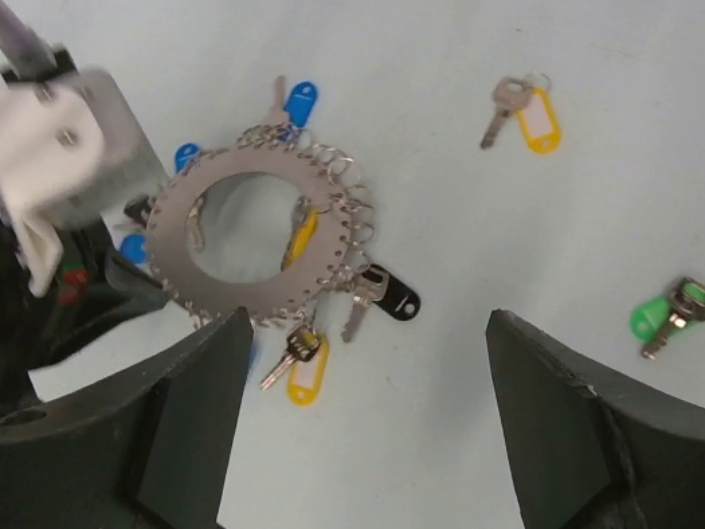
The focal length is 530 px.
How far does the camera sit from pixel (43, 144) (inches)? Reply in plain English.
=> Pixel (43, 144) appears at a camera distance of 6.9 in.
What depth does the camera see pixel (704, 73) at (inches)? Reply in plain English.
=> The distance between the lens and pixel (704, 73) is 12.5 in.
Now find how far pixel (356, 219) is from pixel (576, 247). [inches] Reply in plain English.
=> As the crow flies, pixel (576, 247) to pixel (356, 219) is 5.7 in.
